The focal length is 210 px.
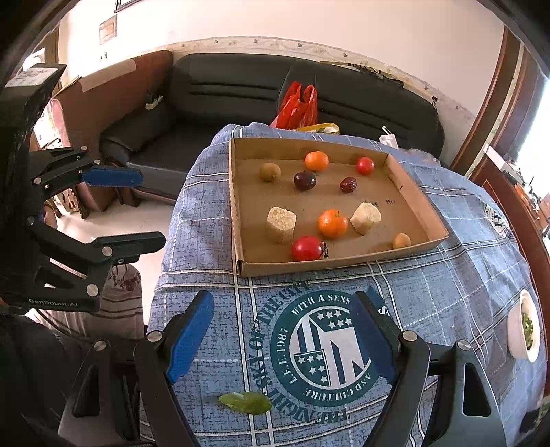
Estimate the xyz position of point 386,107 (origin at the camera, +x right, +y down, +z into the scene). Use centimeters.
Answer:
(60.8, -74.2, 94.3)

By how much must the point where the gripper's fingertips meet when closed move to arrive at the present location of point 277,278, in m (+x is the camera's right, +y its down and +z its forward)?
(-0.004, 0.007, 0.084)

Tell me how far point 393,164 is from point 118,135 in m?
1.30

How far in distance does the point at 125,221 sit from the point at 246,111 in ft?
3.25

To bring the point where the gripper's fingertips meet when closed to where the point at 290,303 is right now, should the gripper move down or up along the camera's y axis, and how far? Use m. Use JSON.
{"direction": "down", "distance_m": 0.028}

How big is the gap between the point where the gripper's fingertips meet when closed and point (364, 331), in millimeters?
57

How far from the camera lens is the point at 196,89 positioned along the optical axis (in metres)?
1.04

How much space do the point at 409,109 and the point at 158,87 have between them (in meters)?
1.62

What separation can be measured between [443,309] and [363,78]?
1.25 metres

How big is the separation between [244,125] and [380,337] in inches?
51.49

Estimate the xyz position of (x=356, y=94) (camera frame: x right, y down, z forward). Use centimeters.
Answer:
(42.6, -80.2, 94.1)

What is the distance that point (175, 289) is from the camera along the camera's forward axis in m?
0.18

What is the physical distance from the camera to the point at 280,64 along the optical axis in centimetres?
92.1

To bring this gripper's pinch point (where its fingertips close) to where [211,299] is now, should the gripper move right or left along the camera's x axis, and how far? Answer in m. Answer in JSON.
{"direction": "left", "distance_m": 0.040}

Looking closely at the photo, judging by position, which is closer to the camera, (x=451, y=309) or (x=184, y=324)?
(x=184, y=324)

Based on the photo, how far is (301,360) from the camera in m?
0.17

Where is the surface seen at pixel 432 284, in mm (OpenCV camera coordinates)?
(209, 67, 232)

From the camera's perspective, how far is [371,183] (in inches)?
13.10

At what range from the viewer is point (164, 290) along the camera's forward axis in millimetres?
179

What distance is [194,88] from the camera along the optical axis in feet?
3.39

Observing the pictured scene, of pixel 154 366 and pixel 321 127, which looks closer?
pixel 154 366

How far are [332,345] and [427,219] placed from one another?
0.830ft

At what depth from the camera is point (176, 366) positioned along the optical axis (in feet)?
0.20

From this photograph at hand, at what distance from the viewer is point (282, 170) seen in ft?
1.02

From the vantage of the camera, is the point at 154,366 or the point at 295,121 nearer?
the point at 154,366

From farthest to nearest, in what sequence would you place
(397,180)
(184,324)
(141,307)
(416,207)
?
(141,307) → (397,180) → (416,207) → (184,324)

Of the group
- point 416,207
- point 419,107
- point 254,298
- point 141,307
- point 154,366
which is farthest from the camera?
point 419,107
